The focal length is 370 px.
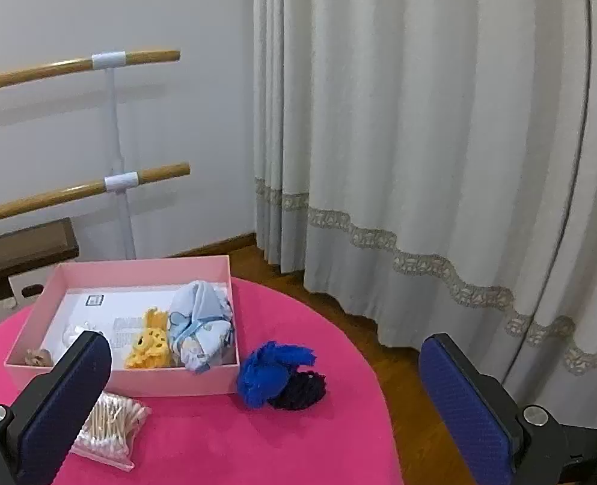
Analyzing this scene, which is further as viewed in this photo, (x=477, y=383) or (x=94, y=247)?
(x=94, y=247)

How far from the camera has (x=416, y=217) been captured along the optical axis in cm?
111.3

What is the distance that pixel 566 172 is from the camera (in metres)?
0.717

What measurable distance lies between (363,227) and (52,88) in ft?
3.939

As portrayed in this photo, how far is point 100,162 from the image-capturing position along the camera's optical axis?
1.217 meters

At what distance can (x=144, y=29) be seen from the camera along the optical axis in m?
1.116

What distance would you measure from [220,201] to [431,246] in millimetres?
967

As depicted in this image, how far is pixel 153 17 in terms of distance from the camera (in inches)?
43.87

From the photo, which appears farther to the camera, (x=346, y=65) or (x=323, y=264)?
(x=323, y=264)

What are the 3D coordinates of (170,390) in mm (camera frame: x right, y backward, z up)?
(-134, -361, -161)

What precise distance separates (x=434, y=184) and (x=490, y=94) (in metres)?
0.331

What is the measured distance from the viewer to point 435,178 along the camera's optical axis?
3.459ft

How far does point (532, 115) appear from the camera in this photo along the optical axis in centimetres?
79.5

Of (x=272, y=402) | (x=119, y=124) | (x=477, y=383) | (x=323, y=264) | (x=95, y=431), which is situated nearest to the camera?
(x=477, y=383)

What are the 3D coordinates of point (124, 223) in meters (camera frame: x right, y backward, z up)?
(-0.642, -1.273, 0.068)

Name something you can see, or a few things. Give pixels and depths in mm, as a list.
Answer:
- swab bag (111, 427): 291 mm
- box (171, 384): 357 mm
- blue cloth (270, 369): 351 mm

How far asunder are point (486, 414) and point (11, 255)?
1.449 m

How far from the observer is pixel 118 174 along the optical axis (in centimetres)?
123.0
